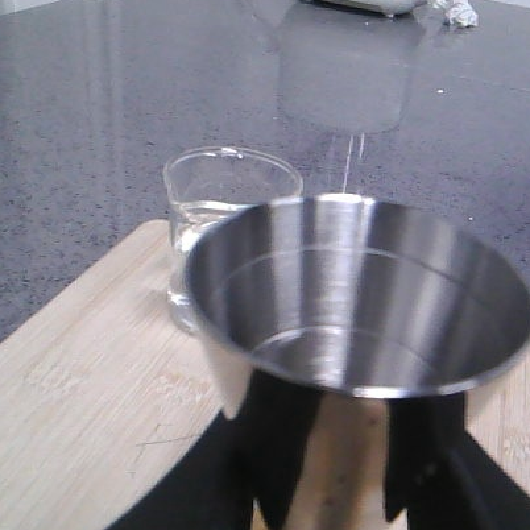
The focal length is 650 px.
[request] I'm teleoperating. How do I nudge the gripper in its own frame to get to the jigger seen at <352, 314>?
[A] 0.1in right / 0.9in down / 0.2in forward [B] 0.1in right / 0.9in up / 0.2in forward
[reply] [B]
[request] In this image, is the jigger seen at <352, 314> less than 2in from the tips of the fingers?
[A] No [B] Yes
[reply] [B]
